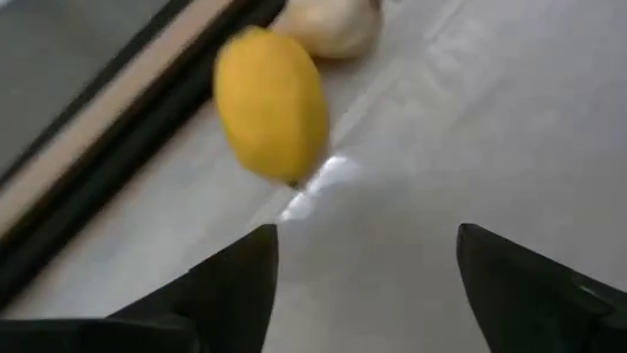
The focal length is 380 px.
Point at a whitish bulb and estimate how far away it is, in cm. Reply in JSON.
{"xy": [331, 17], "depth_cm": 15.8}
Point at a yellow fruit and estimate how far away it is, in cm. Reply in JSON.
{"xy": [271, 102], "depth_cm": 15.3}
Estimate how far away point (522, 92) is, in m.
0.20
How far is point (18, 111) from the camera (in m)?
1.08
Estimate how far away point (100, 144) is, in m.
0.19
